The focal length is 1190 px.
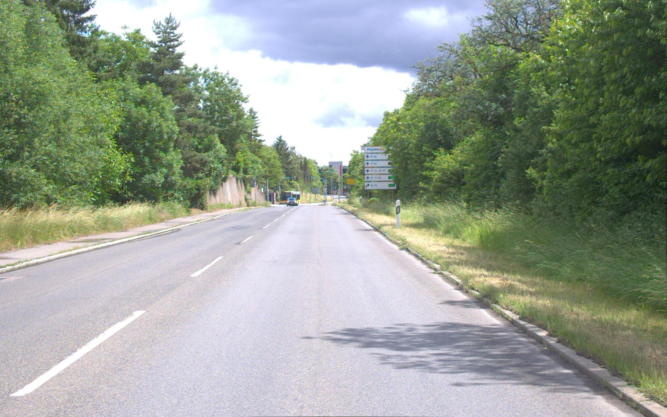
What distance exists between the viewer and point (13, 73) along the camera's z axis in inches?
1485

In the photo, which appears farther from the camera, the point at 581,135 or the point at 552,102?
the point at 552,102

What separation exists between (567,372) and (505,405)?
1603mm

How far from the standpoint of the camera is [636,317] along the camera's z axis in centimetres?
1327

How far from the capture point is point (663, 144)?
22.2 metres

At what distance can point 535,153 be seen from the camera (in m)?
35.9

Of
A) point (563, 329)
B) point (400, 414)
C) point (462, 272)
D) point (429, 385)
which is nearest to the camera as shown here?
point (400, 414)

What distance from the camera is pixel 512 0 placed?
43926 mm

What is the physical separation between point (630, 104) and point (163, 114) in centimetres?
4301

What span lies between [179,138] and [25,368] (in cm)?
5499

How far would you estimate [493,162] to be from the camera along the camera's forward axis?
146 feet

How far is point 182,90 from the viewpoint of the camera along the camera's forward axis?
76941 millimetres

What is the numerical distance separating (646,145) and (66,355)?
1442cm

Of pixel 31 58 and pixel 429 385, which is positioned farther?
pixel 31 58

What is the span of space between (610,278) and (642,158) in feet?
29.8

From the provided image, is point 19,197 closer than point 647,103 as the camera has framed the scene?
No

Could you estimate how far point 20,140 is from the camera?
3956 cm

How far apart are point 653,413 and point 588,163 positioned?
2059 centimetres

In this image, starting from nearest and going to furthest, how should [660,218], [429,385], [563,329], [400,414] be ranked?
[400,414], [429,385], [563,329], [660,218]

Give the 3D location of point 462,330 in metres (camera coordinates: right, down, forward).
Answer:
(1.43, 1.36, 12.94)

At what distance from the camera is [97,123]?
146 ft

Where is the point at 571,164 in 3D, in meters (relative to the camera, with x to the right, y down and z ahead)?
(6.05, -1.00, 29.91)

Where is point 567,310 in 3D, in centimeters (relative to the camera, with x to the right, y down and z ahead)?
(263, 118, 1326)
